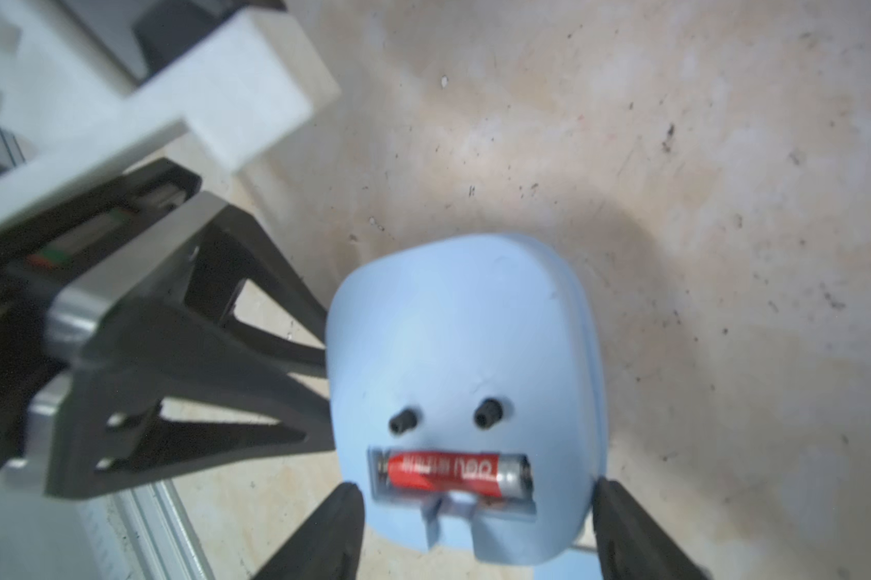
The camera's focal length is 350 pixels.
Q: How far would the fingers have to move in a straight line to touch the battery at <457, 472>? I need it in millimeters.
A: 8 millimeters
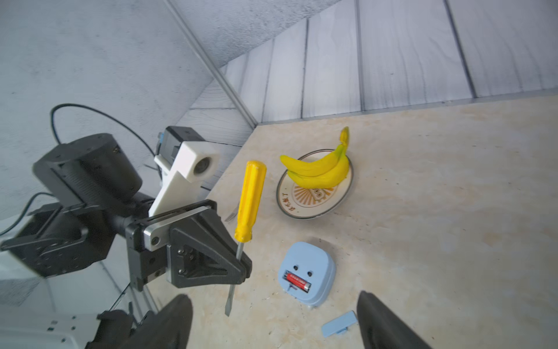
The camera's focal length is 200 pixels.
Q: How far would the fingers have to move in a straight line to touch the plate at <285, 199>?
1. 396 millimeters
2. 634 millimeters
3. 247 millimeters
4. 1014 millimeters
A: 1
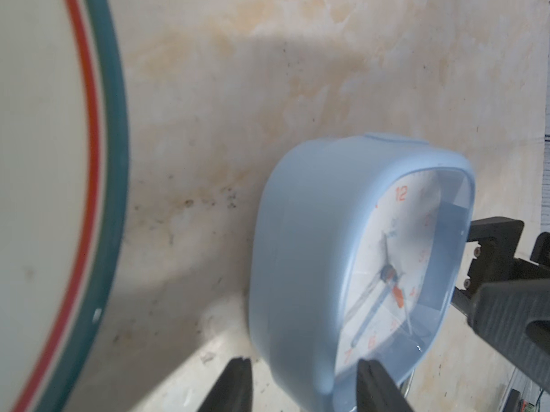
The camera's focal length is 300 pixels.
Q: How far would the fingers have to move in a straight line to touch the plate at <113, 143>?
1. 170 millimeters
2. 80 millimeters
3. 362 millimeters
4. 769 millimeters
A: 2
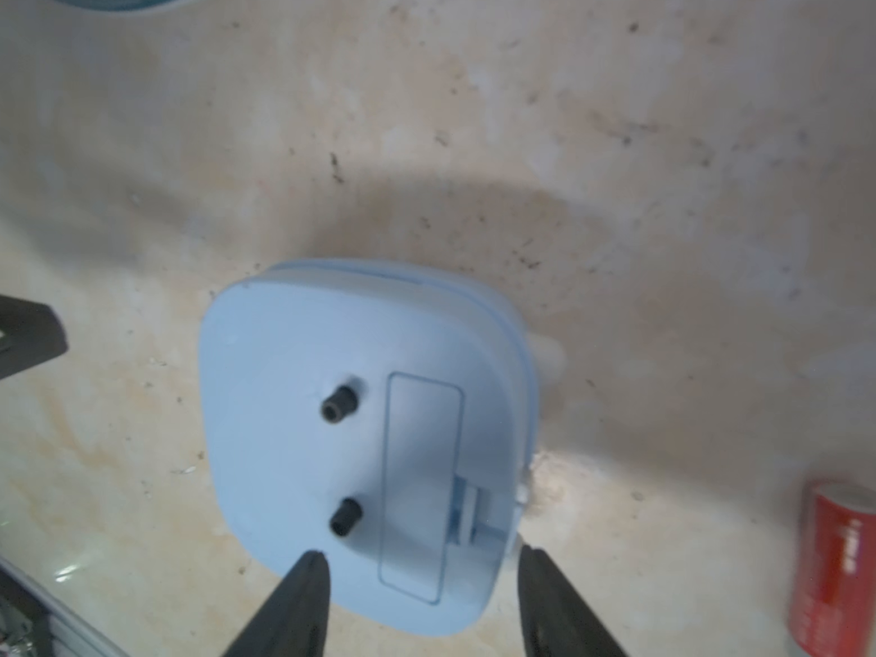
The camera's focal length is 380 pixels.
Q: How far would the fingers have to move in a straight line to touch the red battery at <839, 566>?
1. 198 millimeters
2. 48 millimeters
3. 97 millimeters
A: 3
